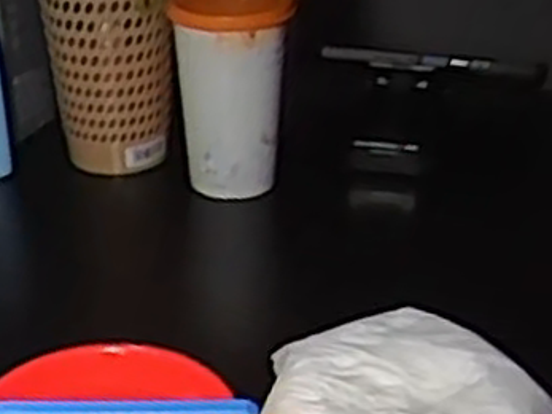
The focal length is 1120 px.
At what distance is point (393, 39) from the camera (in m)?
1.450

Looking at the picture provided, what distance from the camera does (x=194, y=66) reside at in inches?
26.70

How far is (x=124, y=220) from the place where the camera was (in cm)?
78.8

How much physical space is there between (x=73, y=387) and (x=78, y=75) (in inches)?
11.02

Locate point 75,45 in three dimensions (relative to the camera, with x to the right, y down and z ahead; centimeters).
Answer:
(-12.6, -10.1, 70.4)

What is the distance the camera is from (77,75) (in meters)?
0.716

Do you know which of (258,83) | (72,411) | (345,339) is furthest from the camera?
(258,83)

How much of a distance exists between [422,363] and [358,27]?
948 millimetres

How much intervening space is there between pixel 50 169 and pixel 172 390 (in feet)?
1.014

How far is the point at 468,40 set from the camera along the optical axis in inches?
58.36

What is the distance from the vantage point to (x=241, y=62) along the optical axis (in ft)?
2.195

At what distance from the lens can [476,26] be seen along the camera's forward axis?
146.8cm

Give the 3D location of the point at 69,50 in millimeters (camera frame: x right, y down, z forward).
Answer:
(-131, -99, 708)

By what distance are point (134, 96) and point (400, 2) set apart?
0.725 m

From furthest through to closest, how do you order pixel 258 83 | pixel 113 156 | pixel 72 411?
1. pixel 113 156
2. pixel 258 83
3. pixel 72 411

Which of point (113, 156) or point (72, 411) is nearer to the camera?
point (72, 411)

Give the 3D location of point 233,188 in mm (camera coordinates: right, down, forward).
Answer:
(-28, -12, 719)

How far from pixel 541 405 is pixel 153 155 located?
35.8cm

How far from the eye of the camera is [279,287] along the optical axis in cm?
91.7

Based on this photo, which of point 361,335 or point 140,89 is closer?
point 361,335

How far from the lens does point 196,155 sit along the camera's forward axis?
0.716 metres

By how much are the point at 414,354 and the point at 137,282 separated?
347 mm
